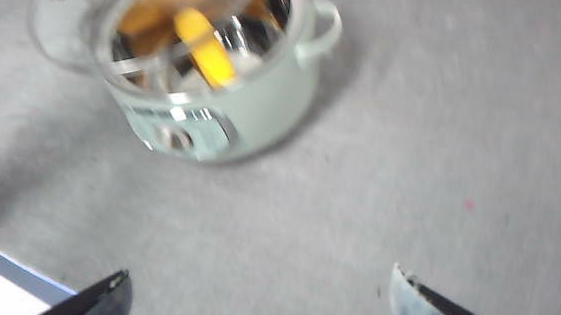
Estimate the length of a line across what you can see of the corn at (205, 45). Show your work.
True size: about 4.0 cm
Edges: (190, 54), (220, 37)
Apparent size = sqrt((220 - 190)^2 + (54 - 37)^2) = 34 px
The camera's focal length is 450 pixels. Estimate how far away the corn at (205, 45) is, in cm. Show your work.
Distance = focal length * true size / apparent size = 450 * 4.0 / 34 = 52.9 cm
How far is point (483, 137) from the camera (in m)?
0.498
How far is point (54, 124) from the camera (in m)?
0.620
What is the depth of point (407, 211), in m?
0.476
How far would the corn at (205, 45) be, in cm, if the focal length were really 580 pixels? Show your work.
Distance = focal length * true size / apparent size = 580 * 4.0 / 34 = 68.2 cm
